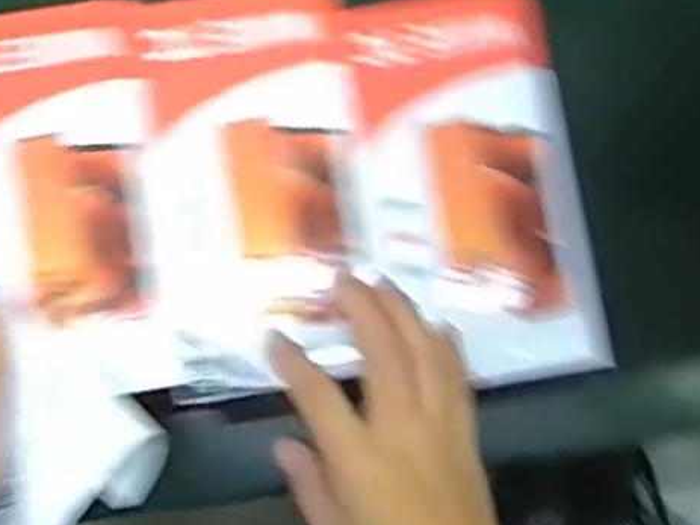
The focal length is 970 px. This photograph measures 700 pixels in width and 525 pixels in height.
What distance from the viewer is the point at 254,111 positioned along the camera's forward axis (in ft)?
1.434

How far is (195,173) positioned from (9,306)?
0.097 m

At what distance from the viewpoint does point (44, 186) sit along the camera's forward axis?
1.446ft

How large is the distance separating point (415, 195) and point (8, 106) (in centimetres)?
18.5

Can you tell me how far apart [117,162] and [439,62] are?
15.4 centimetres

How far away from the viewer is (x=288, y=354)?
39.0 cm

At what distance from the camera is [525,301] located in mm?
427

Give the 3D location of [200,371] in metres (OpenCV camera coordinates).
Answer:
(-0.065, 0.047, 0.426)

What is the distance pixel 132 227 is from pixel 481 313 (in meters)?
0.159

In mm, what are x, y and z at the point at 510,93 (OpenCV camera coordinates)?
(74, -78, 444)

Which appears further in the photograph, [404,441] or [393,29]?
[393,29]

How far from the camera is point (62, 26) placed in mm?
453

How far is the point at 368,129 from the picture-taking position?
44.3cm

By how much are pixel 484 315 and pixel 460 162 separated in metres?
0.071

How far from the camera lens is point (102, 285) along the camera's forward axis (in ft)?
1.413

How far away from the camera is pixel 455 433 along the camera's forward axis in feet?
1.234

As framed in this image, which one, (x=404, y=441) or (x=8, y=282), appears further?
(x=8, y=282)

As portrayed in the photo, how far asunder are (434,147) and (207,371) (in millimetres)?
143

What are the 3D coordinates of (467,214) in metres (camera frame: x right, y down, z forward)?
(0.054, -0.022, 0.439)

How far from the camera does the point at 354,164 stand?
438mm
